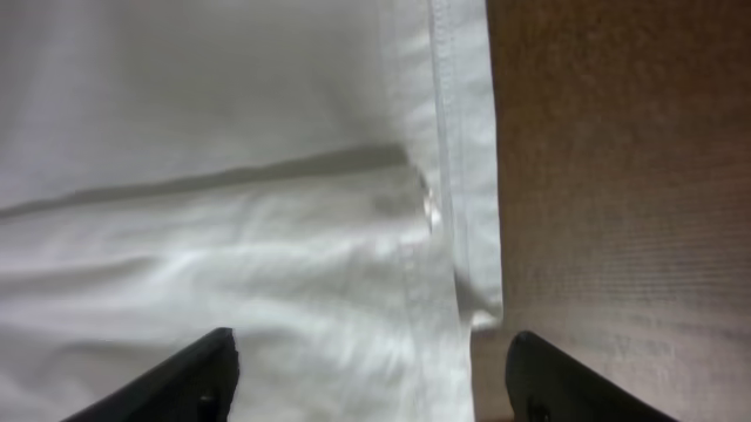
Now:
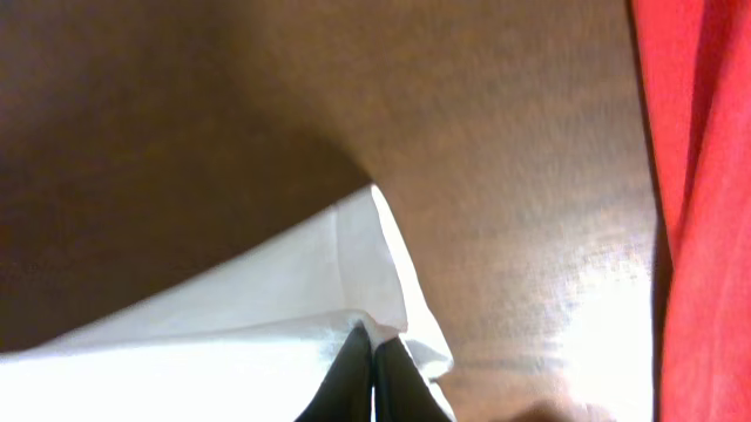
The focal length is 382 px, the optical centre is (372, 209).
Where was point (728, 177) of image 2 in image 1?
out of view
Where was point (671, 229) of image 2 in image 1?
out of view
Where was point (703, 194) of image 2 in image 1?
out of view
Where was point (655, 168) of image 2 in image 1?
out of view
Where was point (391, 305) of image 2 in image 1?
[443, 234]
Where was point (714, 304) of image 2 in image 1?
out of view
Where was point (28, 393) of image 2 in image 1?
out of view
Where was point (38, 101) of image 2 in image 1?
out of view
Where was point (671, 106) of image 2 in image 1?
out of view
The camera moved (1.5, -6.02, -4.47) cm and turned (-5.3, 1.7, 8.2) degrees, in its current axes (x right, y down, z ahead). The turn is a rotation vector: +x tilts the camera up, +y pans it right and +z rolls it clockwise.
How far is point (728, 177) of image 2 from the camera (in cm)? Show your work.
In image 1: out of view, so can't triangulate
Depth by eye ≈ 16.3 cm
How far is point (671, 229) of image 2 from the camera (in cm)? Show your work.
In image 1: out of view, so can't triangulate
Depth by eye ≈ 17.6 cm
